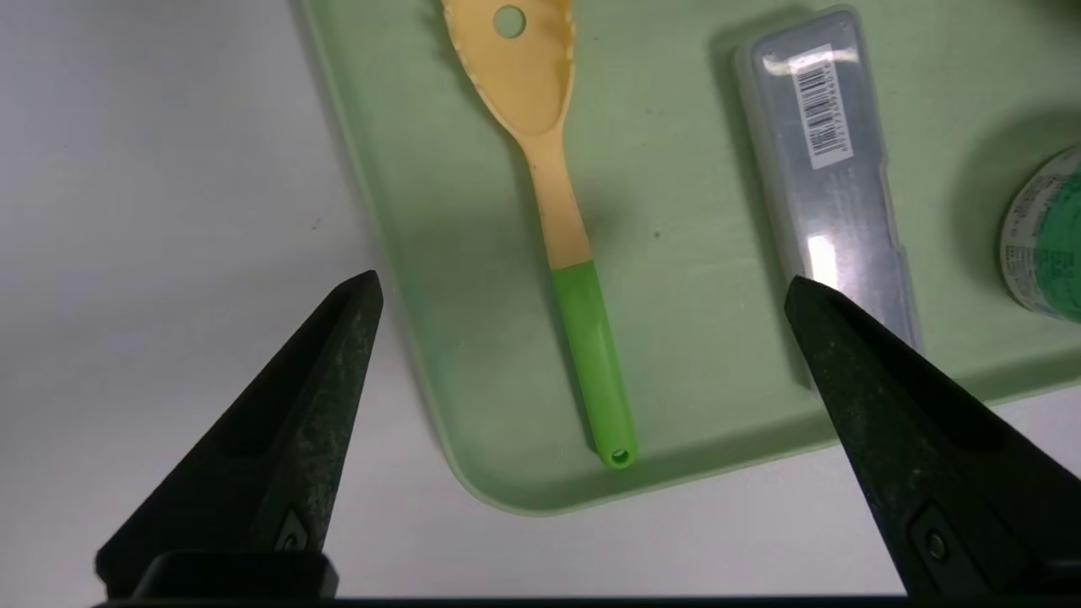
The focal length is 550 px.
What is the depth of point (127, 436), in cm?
19.4
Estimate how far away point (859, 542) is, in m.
0.217
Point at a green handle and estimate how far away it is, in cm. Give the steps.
Pixel: (576, 279)
Edge pixels: (576, 372), (617, 362)
Apparent span = sqrt((617 - 576)^2 + (372 - 362)^2) = 42 px
Physical span: about 1.4 cm
Depth = focal length * physical span / apparent span = 550 * 1.4 / 42 = 18.3 cm
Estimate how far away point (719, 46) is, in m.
0.171
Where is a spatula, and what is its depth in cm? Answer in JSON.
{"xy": [516, 62], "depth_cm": 16.1}
